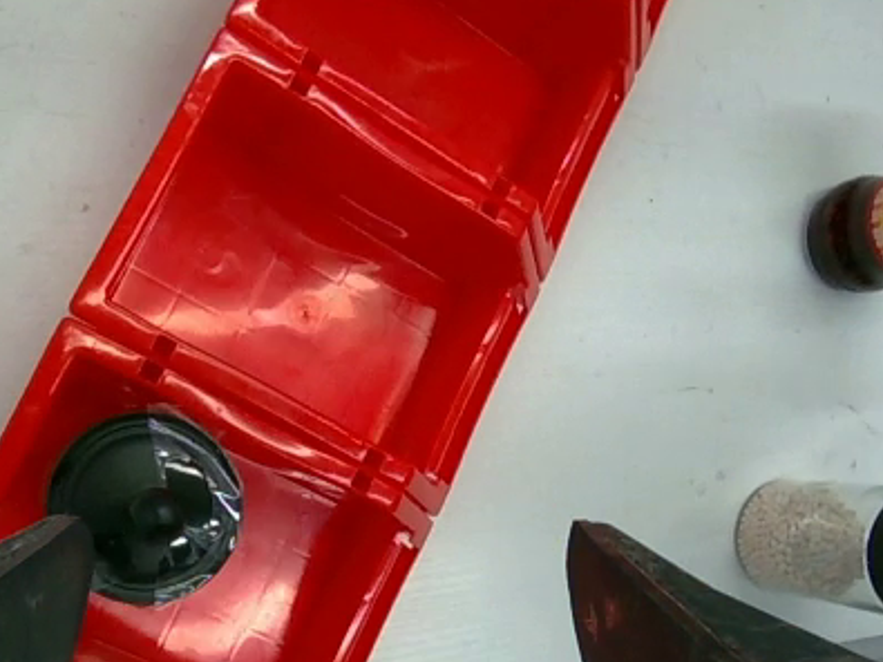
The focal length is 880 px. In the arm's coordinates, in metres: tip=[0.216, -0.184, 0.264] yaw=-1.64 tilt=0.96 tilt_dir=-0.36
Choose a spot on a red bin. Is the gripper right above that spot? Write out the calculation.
Red bin: at (374, 231)
Spot straight below the gripper: (181, 502)
Offset right in the picture: about 0.105 m
Offset up in the picture: about 0.119 m
Picture right, in the arm's axes = (cos(yaw), sin(yaw)) = (cos(-1.64), sin(-1.64)) = (-0.069, -0.998)
Picture up, in the arm's axes = (-sin(yaw), cos(yaw)) = (0.998, -0.069)
Move = offset right * picture right + offset up * picture up = 0.105 * (-0.069, -0.998) + 0.119 * (0.998, -0.069) = (0.112, -0.113) m
New position = tip + move = (0.216, -0.184) + (0.112, -0.113) = (0.328, -0.297) m
Distance to move = sqrt(0.112^2 + (-0.113)^2) = 0.159 m
Lined up (within 0.02 m)? 0.159 >= 0.02, so no
